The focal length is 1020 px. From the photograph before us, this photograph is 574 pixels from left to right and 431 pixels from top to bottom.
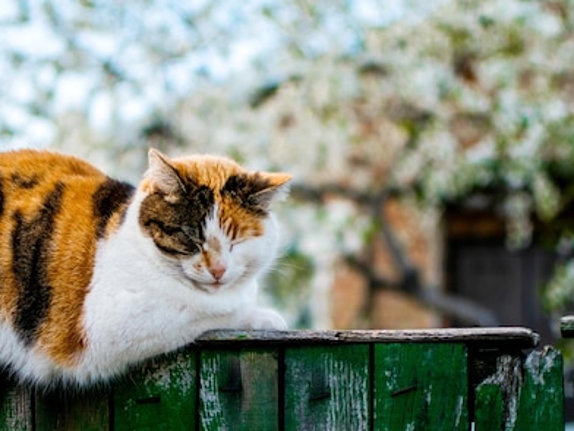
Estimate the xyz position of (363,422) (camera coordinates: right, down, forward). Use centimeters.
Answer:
(16, 43, 213)

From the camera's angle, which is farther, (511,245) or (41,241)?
(511,245)

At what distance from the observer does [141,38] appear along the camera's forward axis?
8501 mm

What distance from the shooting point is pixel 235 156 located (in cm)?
839

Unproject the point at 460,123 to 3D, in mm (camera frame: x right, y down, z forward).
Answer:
(1506, -796, 8963)

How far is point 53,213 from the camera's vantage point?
2.56m

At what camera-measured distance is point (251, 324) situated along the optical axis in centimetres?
236

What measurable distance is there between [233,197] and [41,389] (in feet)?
2.15

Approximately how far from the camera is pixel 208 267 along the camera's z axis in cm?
238

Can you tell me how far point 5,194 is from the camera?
104 inches

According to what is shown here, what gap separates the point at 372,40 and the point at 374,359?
21.7ft

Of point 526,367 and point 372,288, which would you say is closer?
point 526,367

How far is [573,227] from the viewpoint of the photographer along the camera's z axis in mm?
9117

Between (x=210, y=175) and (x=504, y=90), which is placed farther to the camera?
(x=504, y=90)

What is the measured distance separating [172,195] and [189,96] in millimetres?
6124

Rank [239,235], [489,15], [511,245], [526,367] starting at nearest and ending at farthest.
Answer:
[526,367] < [239,235] < [489,15] < [511,245]

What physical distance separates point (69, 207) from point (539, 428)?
126cm

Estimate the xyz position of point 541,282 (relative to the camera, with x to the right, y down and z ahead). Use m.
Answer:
(2.47, 0.65, 10.08)

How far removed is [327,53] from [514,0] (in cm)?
157

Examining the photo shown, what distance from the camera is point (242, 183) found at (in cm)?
256

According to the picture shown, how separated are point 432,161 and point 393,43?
1.12m

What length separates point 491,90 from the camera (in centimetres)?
858

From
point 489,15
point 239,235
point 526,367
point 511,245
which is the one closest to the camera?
point 526,367
